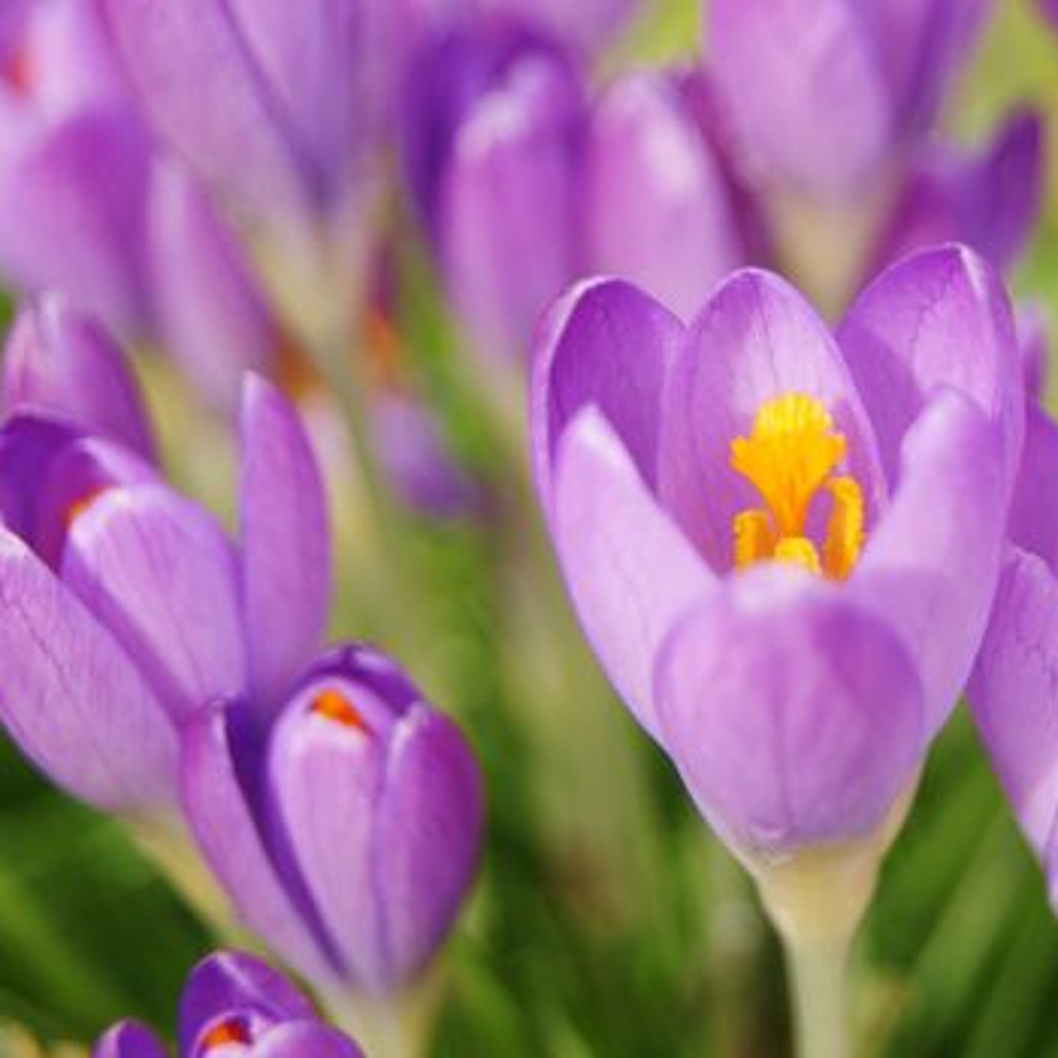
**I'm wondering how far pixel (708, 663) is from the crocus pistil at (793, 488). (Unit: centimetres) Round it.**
2

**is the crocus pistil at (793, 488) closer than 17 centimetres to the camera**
no

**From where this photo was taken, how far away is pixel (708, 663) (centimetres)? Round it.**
23

